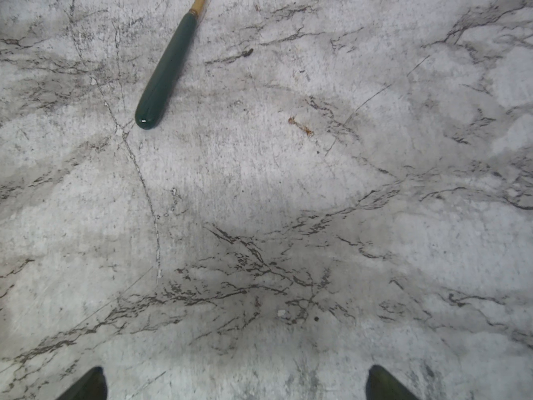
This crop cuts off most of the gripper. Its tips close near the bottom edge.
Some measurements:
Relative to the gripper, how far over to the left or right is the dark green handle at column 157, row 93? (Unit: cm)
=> left by 5.3 cm
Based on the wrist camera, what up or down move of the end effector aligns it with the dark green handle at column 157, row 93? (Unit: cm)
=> up by 8.5 cm
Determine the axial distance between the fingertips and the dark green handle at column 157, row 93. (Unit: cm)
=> 13.0 cm
